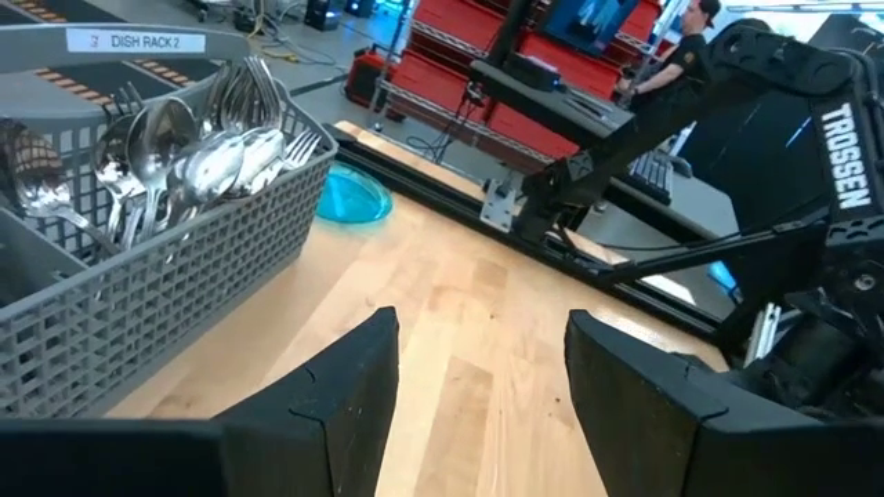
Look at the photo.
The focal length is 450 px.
distance left right from fingers to the handle near (75, 43)? Roughly is fine. Spell it out.
two hundred fourteen millimetres to the left

What left-right and up-down translation of the end effector aligns it with the utensil near (35, 167), leaving depth alone? Roughly is fine. Spell it out.
two hundred twenty-two millimetres to the left / nineteen millimetres up

If the gripper moves 350 millimetres in the direction it points, is it still short of the handle near (75, 43), or not? (Y/N)
N

How far does the hand need to go straight ahead to be even with the utensil near (35, 167)? Roughly is fine. Spell it out.
one hundred thirty-two millimetres

